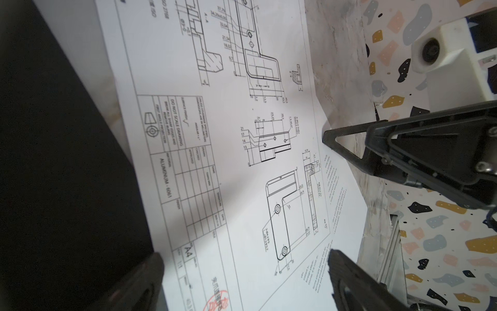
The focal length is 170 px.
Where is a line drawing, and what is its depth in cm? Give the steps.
Position in the image: (268, 141)
Endpoints: (263, 119), (275, 157)
Apparent size = √((275 − 263)² + (157 − 119)²) = 40 px
True size ≈ 3.4 cm
Distance from the camera = focal length × true size ÷ apparent size = 170 × 3.4 ÷ 40 = 14.4 cm
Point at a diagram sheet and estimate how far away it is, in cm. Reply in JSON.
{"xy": [252, 199], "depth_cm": 14.4}
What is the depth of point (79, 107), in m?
0.077
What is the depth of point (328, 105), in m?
0.240
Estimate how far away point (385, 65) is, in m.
0.404
